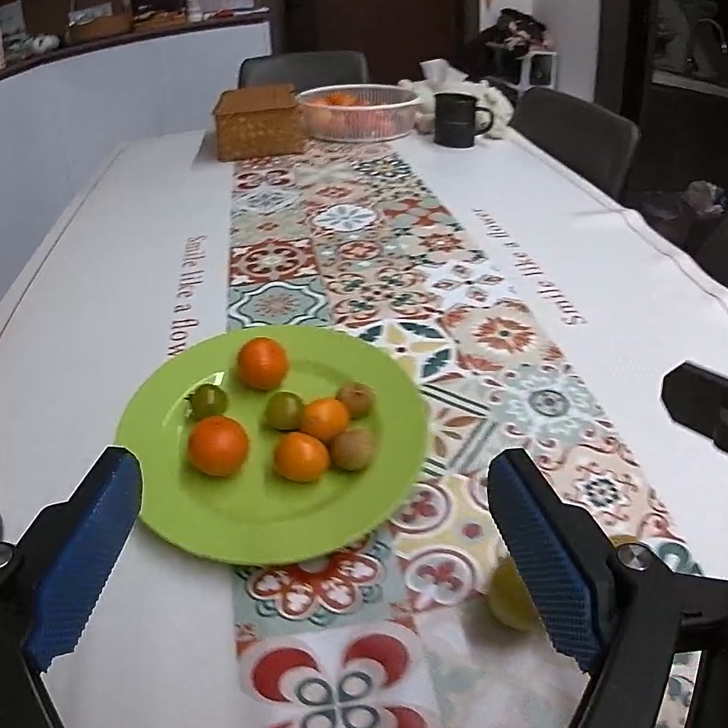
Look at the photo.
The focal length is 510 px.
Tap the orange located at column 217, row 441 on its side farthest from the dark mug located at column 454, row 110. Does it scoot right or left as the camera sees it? right
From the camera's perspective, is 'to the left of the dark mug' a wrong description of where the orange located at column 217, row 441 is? no
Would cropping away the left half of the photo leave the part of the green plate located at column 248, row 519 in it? no
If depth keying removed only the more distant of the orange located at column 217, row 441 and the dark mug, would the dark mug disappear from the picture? yes
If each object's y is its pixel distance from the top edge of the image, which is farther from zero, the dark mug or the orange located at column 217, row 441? the orange
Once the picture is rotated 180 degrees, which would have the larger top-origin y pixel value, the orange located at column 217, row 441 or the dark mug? the dark mug
